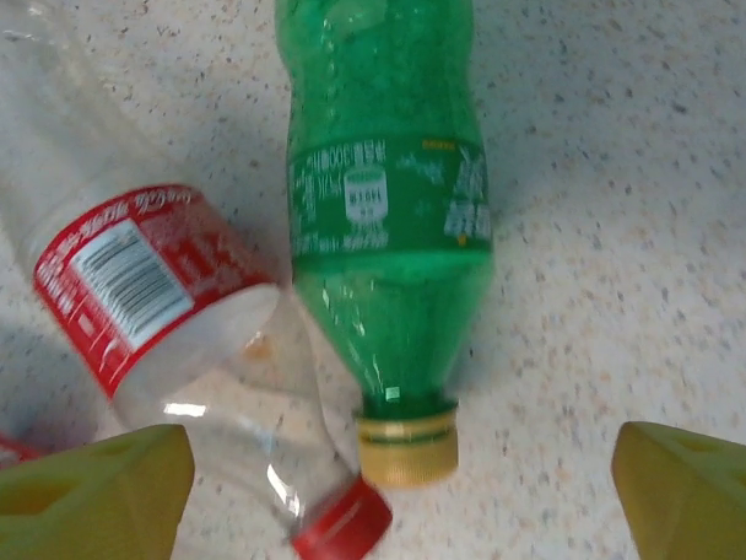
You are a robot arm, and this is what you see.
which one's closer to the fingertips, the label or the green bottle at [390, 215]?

the green bottle

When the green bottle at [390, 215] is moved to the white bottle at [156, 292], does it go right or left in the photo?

left

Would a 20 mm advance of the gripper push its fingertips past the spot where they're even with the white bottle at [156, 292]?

no

